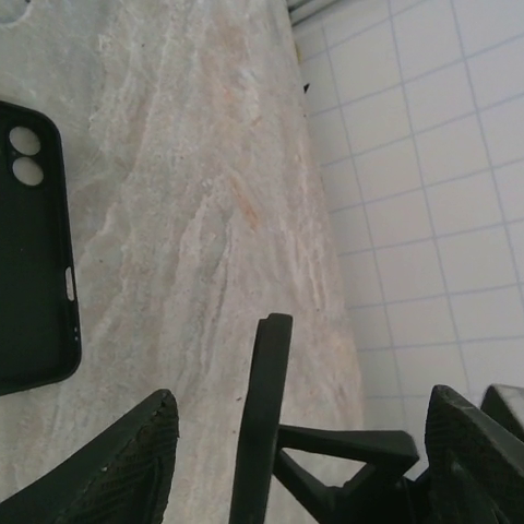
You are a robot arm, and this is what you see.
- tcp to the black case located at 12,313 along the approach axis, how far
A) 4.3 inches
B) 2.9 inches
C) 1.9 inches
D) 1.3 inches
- A) 4.3 inches
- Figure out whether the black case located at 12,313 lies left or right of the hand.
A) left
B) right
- A) left
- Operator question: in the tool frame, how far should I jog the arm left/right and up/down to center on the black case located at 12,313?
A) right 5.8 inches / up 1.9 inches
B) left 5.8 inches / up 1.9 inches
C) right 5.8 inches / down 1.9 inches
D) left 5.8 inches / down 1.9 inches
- D) left 5.8 inches / down 1.9 inches
